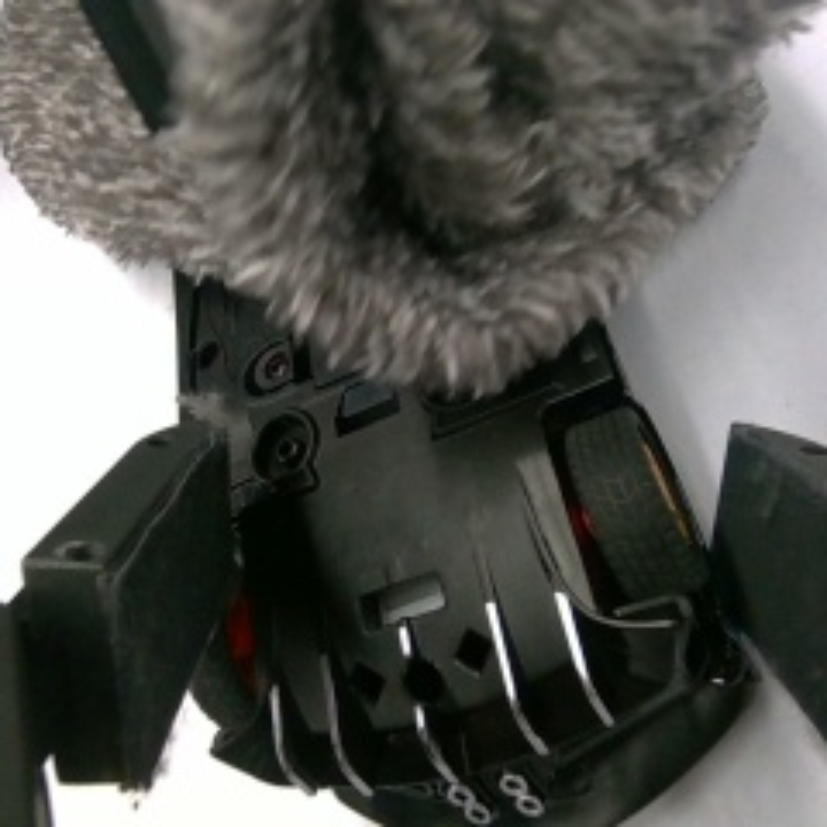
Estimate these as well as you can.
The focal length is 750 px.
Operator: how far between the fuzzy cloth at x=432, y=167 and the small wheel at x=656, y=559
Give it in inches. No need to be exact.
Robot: 2 in.
